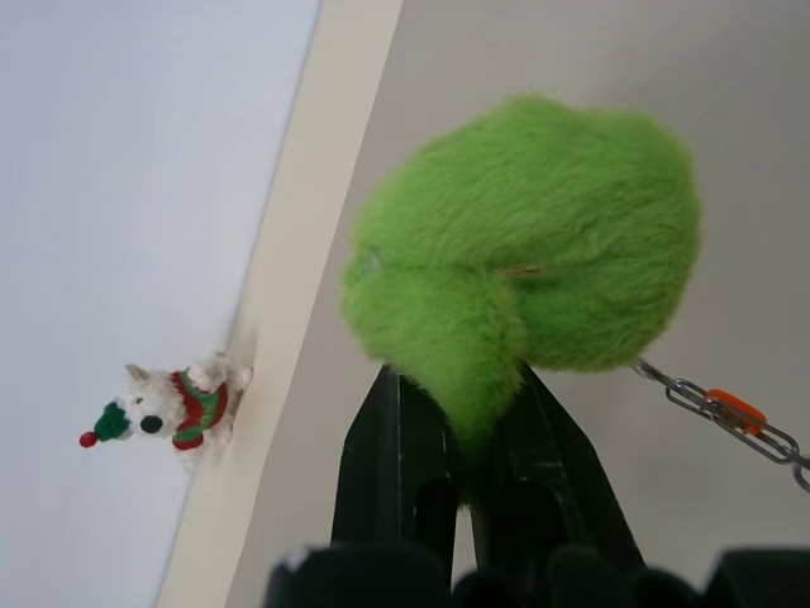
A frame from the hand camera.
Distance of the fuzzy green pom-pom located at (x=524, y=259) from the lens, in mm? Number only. 70
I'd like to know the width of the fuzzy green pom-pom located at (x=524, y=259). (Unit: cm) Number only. 5.5
